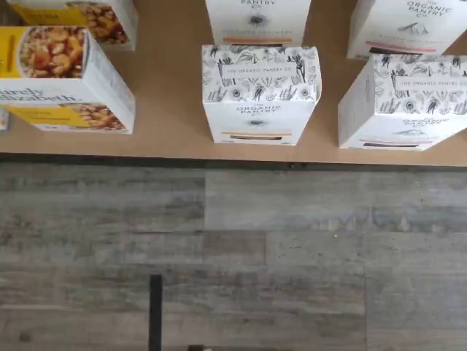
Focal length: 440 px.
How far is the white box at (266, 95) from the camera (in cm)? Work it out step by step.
Actual size ≈ 12.1 cm
Endpoints: (202, 94), (319, 96)
Apparent size = sqrt((319 - 202)^2 + (96 - 94)^2) = 117 px
Distance from the camera = focal length * actual size / apparent size = 440 * 12.1 / 117 = 45.5 cm
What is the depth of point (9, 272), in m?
0.685
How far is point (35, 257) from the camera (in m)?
0.687
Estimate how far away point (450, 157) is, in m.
0.634
